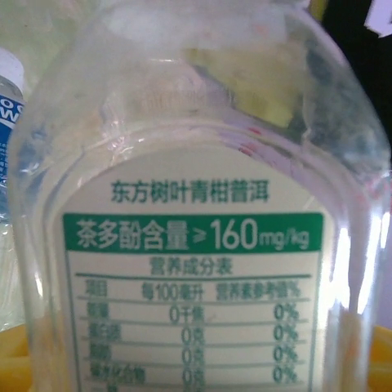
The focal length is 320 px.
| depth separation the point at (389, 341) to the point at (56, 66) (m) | 0.177 |
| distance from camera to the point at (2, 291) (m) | 0.188 |
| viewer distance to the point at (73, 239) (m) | 0.058 |
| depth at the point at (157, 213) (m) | 0.057 |
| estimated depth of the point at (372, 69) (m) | 0.109 |
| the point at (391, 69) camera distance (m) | 0.103 |
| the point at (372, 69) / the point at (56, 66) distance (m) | 0.229 |
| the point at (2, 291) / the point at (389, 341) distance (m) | 0.197 |
